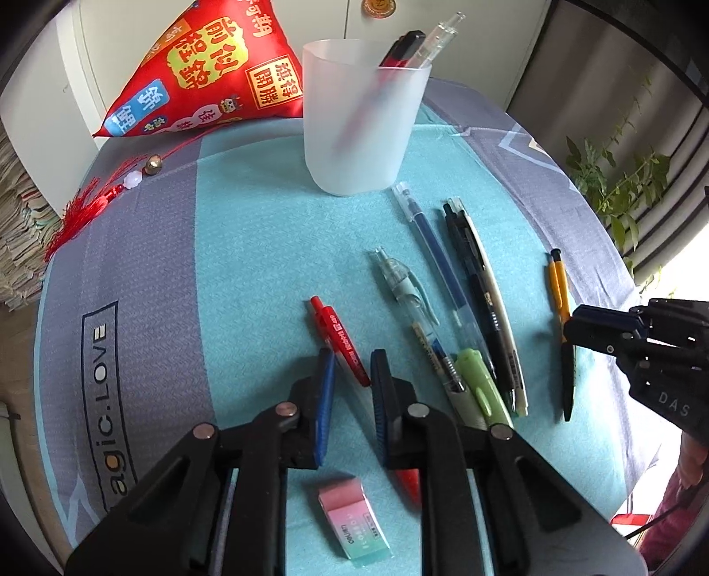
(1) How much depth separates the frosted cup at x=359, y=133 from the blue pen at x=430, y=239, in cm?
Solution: That's about 2.9 centimeters.
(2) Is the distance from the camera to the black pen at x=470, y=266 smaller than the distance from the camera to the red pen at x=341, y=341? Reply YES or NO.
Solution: NO
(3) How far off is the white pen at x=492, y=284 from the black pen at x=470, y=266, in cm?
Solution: Roughly 1.8 centimeters in a straight line.
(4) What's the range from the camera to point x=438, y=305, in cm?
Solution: The depth is 14.8 centimeters.
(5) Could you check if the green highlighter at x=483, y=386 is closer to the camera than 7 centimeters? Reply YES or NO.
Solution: NO
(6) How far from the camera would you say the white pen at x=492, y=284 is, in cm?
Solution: The depth is 14.9 centimeters.
